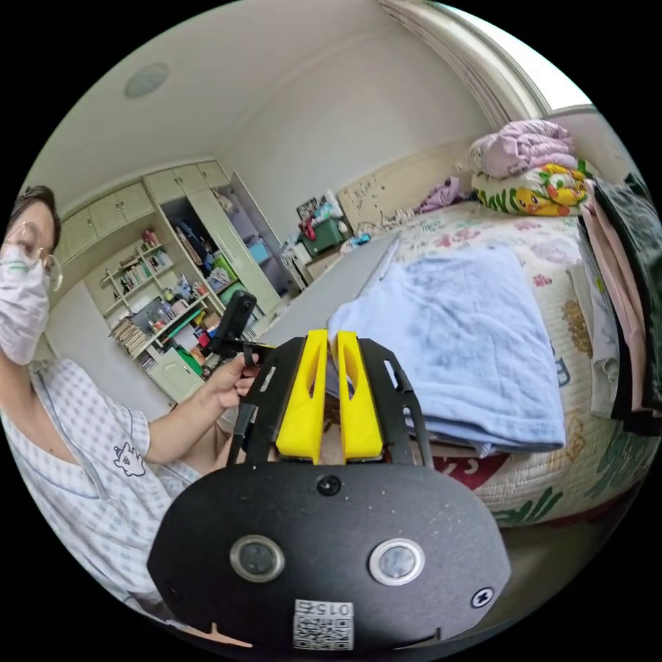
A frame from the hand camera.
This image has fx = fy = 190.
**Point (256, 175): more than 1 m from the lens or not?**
yes

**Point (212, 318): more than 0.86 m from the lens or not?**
yes

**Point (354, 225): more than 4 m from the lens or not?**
no

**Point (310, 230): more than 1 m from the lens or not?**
yes

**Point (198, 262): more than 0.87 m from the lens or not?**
yes

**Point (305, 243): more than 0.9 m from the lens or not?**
yes

